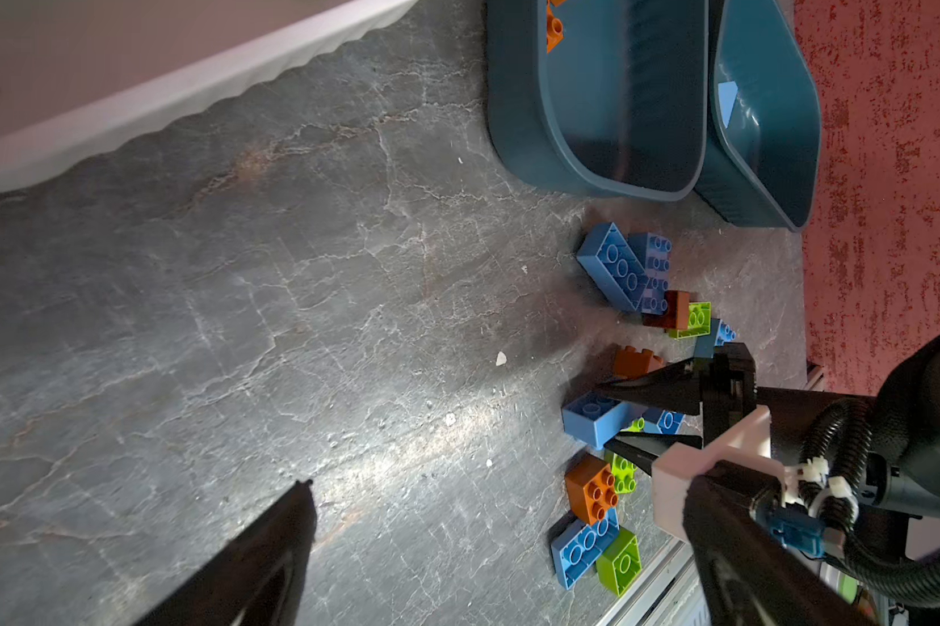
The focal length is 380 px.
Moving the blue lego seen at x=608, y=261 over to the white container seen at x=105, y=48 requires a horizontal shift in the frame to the left.
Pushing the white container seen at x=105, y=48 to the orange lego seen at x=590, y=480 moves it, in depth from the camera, farther
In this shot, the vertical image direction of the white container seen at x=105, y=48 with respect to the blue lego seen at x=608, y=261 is up.
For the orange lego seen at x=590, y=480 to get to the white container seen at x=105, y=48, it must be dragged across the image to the left.
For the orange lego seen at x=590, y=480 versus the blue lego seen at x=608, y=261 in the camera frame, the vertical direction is down.
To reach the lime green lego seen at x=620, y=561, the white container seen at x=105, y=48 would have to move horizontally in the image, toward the right.
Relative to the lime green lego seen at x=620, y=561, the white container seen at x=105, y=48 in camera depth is closer.
